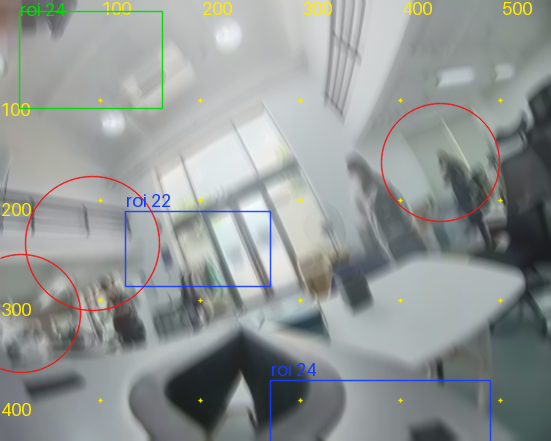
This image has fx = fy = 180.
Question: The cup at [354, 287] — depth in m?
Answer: It's roughly 0.60m from the lens.

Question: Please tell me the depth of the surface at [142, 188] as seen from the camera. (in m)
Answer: Roughly 4.29m.

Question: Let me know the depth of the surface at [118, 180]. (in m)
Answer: Roughly 4.06m from the viewpoint.

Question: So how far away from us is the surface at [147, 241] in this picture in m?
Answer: I'd estimate 4.06m.

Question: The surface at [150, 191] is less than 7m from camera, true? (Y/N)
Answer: Y

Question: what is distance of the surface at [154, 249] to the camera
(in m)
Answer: About 4.01m.

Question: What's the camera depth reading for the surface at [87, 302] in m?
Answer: Roughly 4.35m from the viewpoint.

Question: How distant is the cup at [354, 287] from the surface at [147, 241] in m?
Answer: approx 5.12m

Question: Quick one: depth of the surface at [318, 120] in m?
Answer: Estimated at 3.98m.

